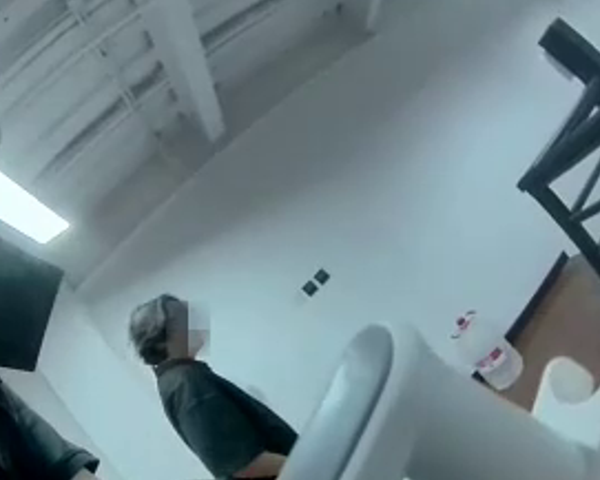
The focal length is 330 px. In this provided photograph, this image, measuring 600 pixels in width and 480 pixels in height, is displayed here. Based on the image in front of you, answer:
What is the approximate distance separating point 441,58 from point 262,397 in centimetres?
333.6

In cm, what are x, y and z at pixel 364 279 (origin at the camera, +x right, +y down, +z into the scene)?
(45.8, 27.2, 237.7)

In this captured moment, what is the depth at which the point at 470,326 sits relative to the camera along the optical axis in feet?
6.551

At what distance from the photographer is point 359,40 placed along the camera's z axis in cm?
306.3

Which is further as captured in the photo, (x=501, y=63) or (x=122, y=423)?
(x=501, y=63)

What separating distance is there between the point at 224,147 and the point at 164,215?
28.38 inches

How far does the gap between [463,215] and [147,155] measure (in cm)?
250.0

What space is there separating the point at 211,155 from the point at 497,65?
9.316ft

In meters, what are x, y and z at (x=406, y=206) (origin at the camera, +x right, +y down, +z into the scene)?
(0.793, -0.262, 2.550)

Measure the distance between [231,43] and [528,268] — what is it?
110.00 inches

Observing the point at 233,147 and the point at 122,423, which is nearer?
the point at 122,423

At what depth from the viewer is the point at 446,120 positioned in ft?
9.209

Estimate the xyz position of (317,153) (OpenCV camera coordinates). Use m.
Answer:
(0.142, -0.671, 2.668)

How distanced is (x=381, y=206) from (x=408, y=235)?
28.7 centimetres

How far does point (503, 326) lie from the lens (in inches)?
89.89

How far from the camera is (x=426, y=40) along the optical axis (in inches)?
122.51

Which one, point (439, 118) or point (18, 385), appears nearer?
point (18, 385)

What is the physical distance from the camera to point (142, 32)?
1.809 metres

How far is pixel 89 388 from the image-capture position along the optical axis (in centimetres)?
188.0

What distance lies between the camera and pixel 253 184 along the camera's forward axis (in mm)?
2573

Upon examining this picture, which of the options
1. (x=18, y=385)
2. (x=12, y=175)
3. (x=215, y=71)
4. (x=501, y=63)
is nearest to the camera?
(x=12, y=175)

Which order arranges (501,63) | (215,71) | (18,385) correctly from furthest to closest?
(501,63) > (215,71) > (18,385)

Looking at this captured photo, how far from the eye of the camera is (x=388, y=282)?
93.51 inches
